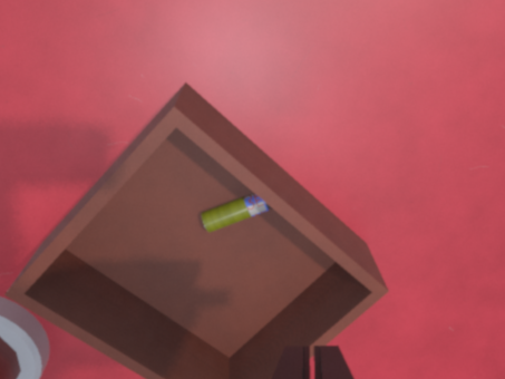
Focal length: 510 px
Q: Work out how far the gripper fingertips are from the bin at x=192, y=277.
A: The gap is 0.211 metres.
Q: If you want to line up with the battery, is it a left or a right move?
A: Left.
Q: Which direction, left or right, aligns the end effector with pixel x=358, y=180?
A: Pixel x=358, y=180? right.
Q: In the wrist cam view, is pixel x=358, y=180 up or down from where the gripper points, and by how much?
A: Offset is 0.019 metres up.
